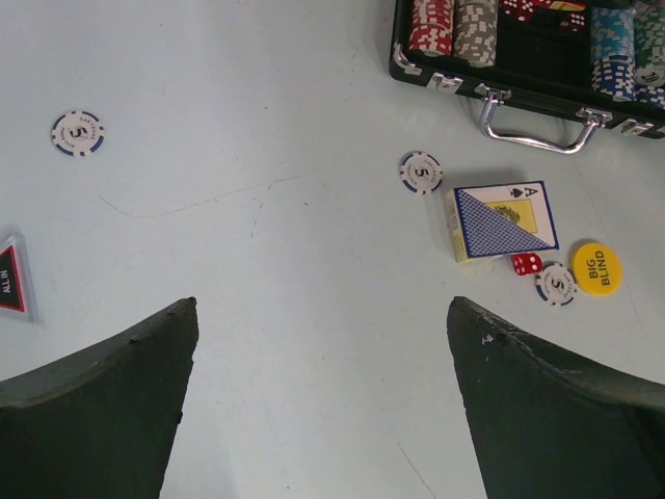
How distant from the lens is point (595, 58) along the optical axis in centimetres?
44.0

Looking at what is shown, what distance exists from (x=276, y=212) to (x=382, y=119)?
0.137 meters

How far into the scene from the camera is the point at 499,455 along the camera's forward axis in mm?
106

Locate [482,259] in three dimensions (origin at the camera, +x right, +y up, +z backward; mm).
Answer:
(129, -8, -388)

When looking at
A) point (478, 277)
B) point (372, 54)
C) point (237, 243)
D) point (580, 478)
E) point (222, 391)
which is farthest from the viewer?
point (372, 54)

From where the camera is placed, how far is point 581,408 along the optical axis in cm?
7.2

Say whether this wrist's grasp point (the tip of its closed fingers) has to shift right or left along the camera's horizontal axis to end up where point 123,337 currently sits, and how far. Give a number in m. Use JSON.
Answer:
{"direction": "left", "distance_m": 0.046}

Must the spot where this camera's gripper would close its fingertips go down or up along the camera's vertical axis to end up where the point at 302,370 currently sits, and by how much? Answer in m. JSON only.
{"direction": "down", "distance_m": 0.078}

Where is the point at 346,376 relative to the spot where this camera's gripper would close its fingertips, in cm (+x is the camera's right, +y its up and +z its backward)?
(1.5, -8.4, -21.4)

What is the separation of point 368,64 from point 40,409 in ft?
1.392

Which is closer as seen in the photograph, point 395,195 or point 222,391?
point 222,391

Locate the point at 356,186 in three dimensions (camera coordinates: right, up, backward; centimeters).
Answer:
(2.2, 5.6, -40.1)

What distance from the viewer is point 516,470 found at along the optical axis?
96 mm

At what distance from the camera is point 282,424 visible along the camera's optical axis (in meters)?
0.347

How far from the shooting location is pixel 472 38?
405mm

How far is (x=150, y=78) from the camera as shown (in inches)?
15.36

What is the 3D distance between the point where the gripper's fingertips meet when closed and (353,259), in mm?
238

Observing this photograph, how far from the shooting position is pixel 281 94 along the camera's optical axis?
409mm

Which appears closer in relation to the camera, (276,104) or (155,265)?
(155,265)

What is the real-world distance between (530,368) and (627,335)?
0.407m

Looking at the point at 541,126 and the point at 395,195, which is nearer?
the point at 395,195

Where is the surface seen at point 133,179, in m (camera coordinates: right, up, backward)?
(-0.166, 0.058, -0.368)

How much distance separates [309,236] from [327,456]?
17.7cm

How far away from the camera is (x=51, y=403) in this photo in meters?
0.069

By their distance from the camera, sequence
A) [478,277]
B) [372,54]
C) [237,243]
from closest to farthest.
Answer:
[237,243], [478,277], [372,54]

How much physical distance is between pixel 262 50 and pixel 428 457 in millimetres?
386

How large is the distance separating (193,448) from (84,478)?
0.925 feet
